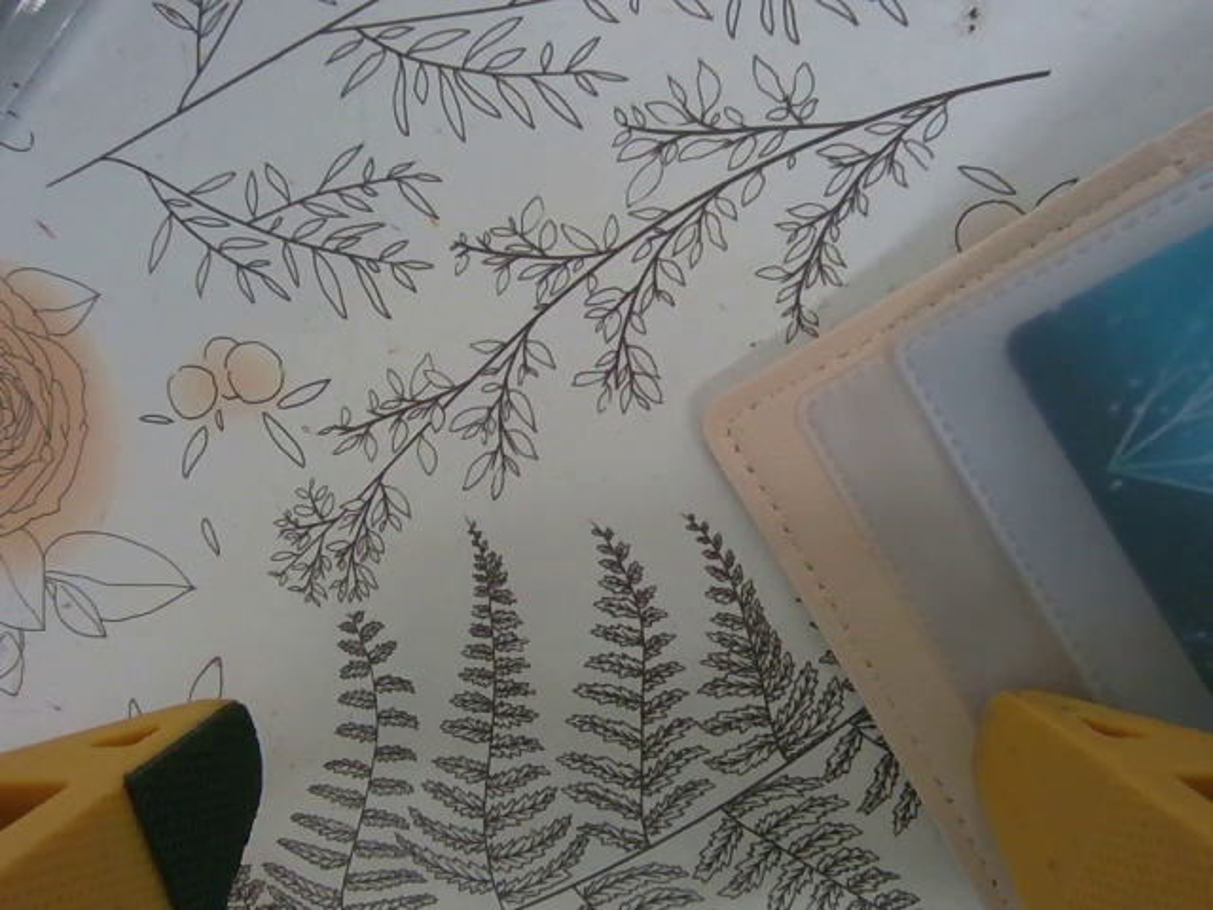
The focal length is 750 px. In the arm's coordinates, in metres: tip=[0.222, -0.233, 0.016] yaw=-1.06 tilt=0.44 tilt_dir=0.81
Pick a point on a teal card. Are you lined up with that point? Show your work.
Teal card: pixel (1138, 418)
Where the gripper would land: (624, 703)
Gap right in the picture ≈ 0.063 m
Gap up in the picture ≈ 0.038 m
Picture right, in the arm's axes = (cos(yaw), sin(yaw)) = (cos(-1.06), sin(-1.06)) = (0.489, -0.872)
Picture up, in the arm's axes = (-sin(yaw), cos(yaw)) = (0.872, 0.489)
Move = gap right × picture right + gap up × picture up = 0.063 × (0.489, -0.872) + 0.038 × (0.872, 0.489) = (0.064, -0.036) m
Target = tip + move = (0.222, -0.233) + (0.064, -0.036) = (0.286, -0.269) m
Length of the move = √(0.064² + (-0.036)²) = 0.073 m
Lined up (within 0.02 m)? 0.073 ≥ 0.02, so no
